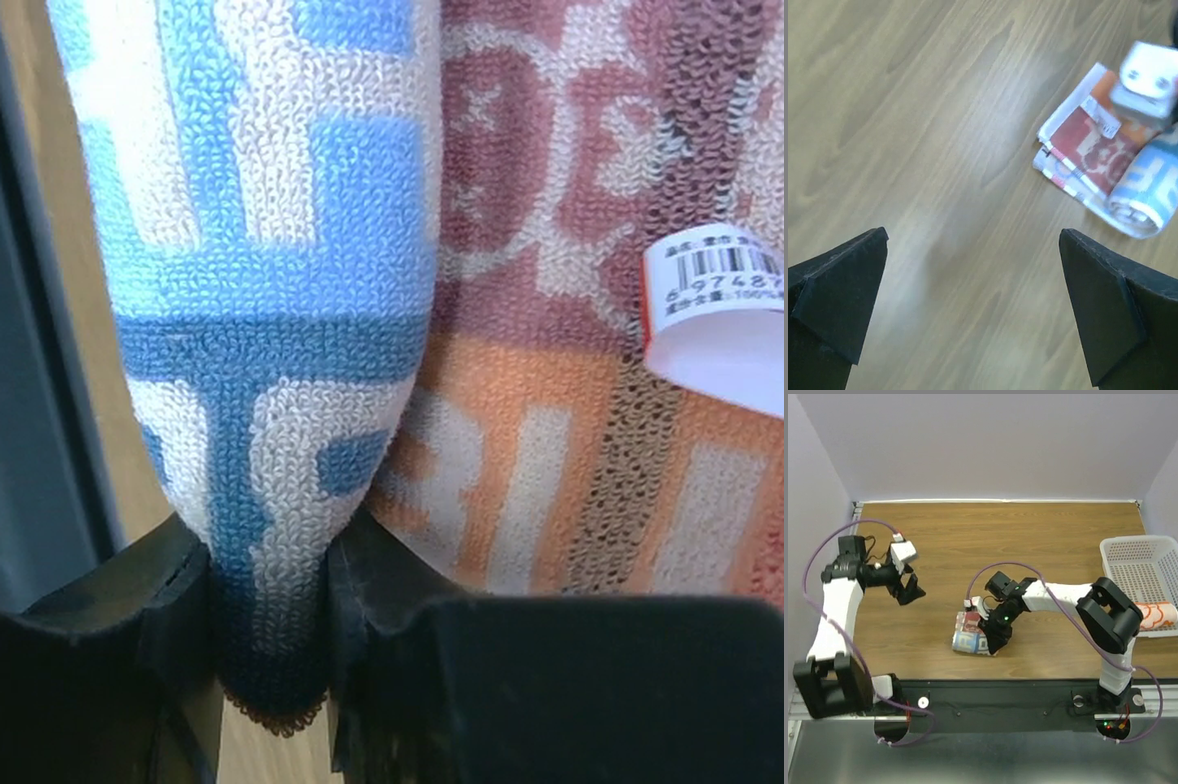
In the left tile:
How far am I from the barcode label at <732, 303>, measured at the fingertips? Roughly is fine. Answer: 96 millimetres
